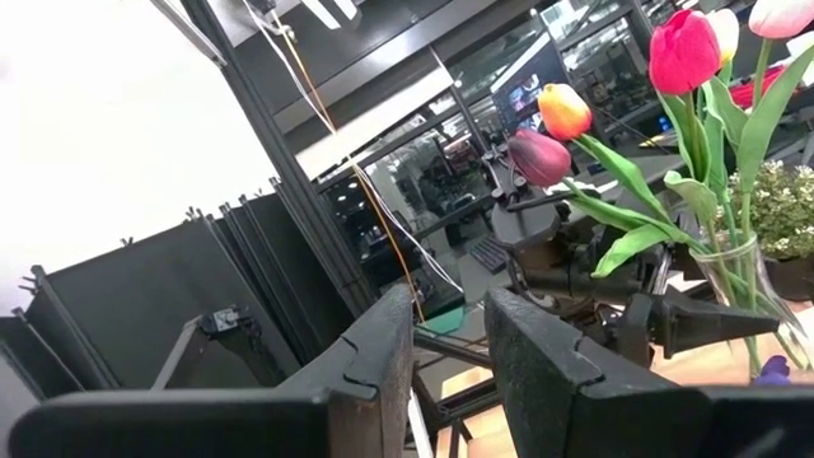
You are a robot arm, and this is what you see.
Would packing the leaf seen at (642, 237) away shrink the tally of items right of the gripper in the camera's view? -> yes
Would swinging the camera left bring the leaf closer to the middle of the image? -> no
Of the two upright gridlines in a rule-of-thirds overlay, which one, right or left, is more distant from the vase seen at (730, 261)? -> left
